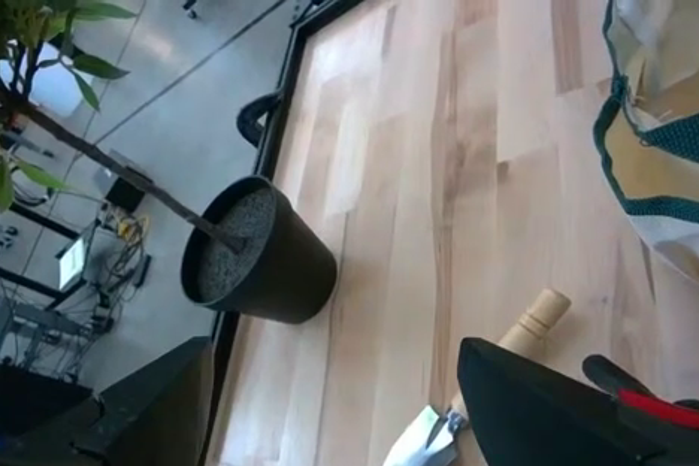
Which way to the wooden-handled trowel seen at (424, 457) from the tool tip, left or right?
(a) left
(b) right
-> b
How far forward must the end effector still travel before its fingertips draw even with the wooden-handled trowel seen at (424, 457)?
(a) 19 inches
(b) 6 inches
(c) 11 inches
-> b
Which vertical way does the arm shift, in its camera's picture, to aim straight at the wooden-handled trowel seen at (424, 457)?
(a) up
(b) down
-> b
